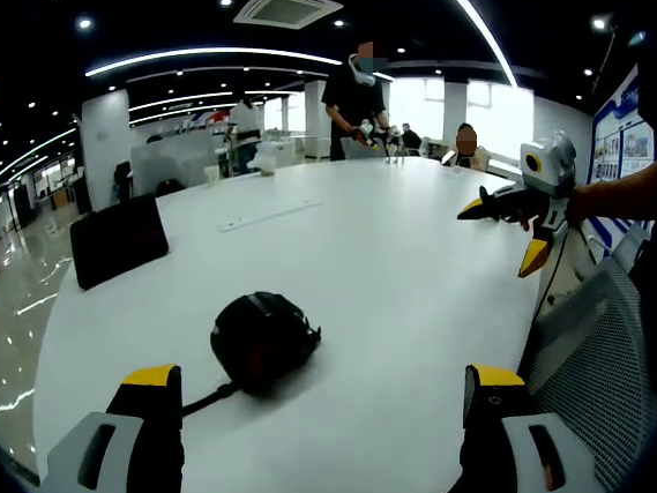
Estimate the camera's range to the spot at pixel (266, 96).
Depth: 5846 mm.
Need the camera-distance difference: the spot at pixel (237, 268) minus the spot at pixel (286, 406).
Something like 207 mm.
checking depth order, the spot at pixel (432, 316) or the spot at pixel (222, 282) nearer the camera?
I'd say the spot at pixel (432, 316).
ok so the spot at pixel (329, 336) and the spot at pixel (312, 411), which one is further away from the camera in this shot
The spot at pixel (329, 336) sits farther back.
Estimate, in the real 3D scene, the distance from the spot at pixel (266, 96) to the spot at pixel (286, 406).
Just about 7391 mm.
Based on this photo, what's the distance between the spot at pixel (312, 411) and the spot at pixel (237, 268)?
Looks like 277 mm.
